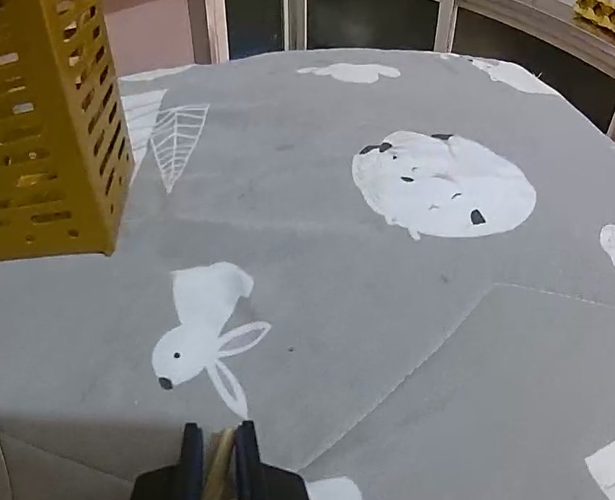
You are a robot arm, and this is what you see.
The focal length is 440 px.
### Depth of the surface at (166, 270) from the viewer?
~0.175m

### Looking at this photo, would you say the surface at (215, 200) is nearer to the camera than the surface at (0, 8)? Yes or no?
No

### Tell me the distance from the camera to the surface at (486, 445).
~0.132m

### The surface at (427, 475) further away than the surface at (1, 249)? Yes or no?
No

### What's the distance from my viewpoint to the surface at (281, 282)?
~0.175m

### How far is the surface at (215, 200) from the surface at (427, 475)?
~0.150m

